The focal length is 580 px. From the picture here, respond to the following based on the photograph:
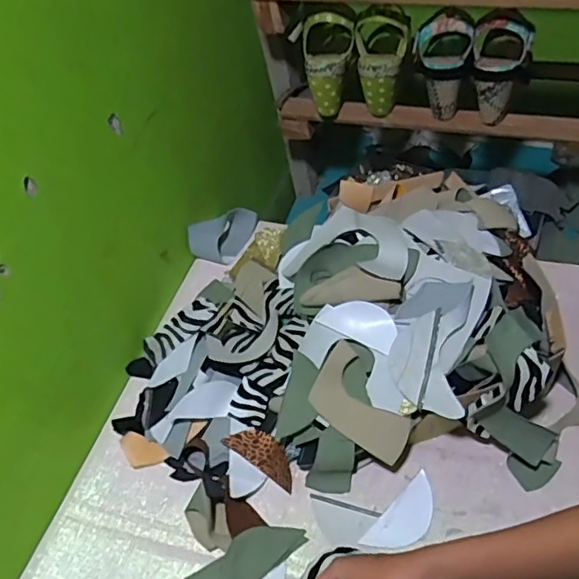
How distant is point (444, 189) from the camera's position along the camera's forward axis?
823 mm

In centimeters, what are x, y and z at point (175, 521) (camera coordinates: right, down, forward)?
(-13.5, 28.4, 70.1)

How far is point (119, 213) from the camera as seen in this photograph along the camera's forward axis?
772 millimetres

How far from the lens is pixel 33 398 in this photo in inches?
26.47

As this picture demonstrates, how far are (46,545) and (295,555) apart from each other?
296mm

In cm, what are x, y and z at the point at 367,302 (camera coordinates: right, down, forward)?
(9.6, 1.9, 68.3)

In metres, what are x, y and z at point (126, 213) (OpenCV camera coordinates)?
(-0.202, -0.092, 0.784)

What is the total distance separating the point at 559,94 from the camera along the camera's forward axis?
40.73 inches

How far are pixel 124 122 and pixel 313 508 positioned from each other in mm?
517

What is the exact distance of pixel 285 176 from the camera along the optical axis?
1.217 meters

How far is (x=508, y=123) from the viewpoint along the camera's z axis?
88.4 cm

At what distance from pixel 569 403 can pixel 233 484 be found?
431 millimetres

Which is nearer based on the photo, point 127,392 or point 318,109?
point 127,392

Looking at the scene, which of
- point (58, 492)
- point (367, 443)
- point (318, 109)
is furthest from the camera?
point (318, 109)

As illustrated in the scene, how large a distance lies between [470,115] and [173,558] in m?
0.751

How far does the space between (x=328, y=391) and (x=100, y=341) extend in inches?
11.95

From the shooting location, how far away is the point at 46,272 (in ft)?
2.199

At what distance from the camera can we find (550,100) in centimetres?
105.7

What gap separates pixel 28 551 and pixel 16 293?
0.306m

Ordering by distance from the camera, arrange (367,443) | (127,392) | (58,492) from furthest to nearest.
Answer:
(127,392) → (58,492) → (367,443)

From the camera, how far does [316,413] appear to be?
0.677 meters

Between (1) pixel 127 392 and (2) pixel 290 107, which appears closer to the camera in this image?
(1) pixel 127 392
